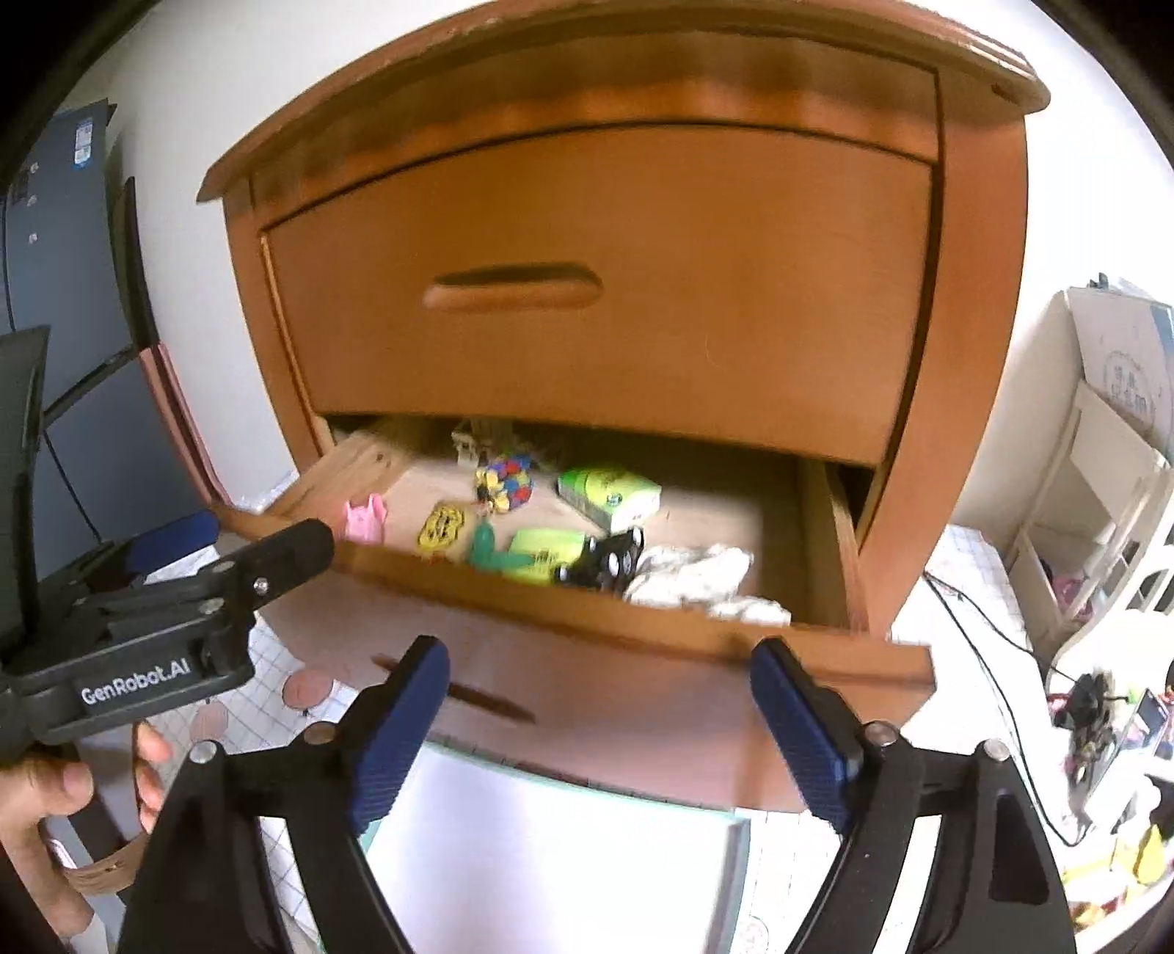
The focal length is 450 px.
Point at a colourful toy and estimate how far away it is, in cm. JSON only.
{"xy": [503, 485], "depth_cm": 32.0}
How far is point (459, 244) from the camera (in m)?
0.185
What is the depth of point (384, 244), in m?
0.193
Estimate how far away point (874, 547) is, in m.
0.213
